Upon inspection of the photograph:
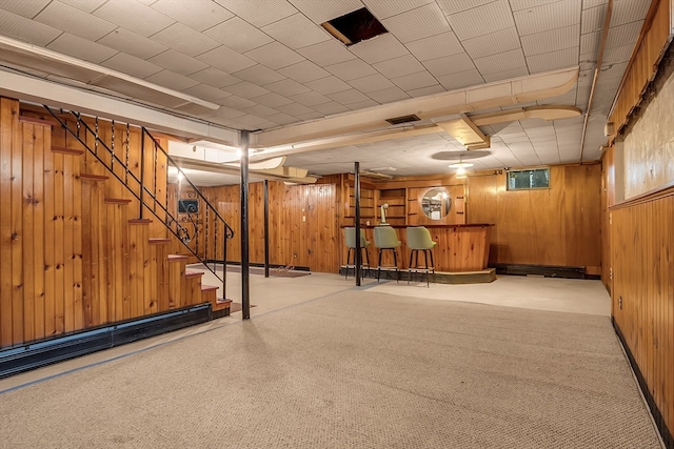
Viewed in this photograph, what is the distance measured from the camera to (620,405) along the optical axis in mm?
2309

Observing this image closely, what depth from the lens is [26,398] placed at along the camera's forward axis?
8.21 ft

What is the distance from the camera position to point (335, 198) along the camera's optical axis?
9172 mm

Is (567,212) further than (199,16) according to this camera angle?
Yes

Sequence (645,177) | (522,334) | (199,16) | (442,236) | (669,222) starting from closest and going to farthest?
(669,222) → (199,16) → (645,177) → (522,334) → (442,236)

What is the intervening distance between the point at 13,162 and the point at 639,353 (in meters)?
5.05

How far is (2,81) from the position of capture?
9.11 ft

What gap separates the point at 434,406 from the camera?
231cm

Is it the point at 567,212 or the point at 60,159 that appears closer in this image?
the point at 60,159

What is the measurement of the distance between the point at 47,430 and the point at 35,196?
1980 millimetres

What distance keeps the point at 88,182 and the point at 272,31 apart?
2351 millimetres

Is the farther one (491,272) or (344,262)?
(344,262)

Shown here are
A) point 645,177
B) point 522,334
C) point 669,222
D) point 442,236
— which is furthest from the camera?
point 442,236

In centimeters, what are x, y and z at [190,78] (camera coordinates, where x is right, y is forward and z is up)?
(-128, 320, 127)

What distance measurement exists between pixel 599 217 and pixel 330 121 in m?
6.58

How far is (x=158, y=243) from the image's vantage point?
13.1ft

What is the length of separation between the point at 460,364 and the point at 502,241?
6446 millimetres

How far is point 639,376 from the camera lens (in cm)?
260

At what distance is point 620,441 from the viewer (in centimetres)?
193

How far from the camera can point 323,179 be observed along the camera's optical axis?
9383 mm

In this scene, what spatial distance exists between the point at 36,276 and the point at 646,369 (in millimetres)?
4660

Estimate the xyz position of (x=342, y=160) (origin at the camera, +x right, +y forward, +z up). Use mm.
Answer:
(113, 7195, 1256)

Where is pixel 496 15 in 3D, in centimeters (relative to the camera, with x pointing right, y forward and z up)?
(101, 232, 132)
